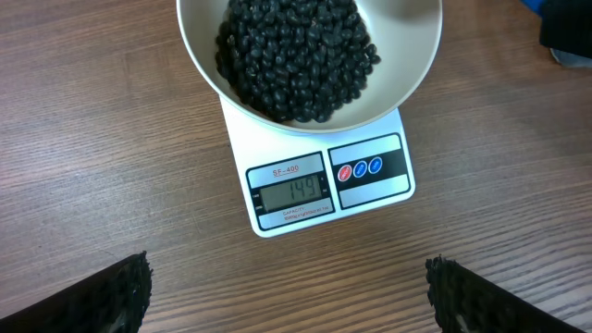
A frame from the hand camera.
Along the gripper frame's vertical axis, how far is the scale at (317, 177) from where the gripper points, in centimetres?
Down by 5.1 centimetres

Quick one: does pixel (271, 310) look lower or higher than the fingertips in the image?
Lower

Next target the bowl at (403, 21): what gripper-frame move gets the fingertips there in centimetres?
Right by 8.1 centimetres; up by 7.2 centimetres; forward by 18.2 centimetres

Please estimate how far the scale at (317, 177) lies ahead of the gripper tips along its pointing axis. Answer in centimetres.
16.1 centimetres

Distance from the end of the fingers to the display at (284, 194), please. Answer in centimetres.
16.5 centimetres

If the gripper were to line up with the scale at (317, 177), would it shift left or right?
Right

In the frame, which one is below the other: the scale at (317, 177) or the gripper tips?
The gripper tips

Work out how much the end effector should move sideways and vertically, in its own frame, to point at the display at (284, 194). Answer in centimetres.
Left by 1.1 centimetres; down by 6.3 centimetres

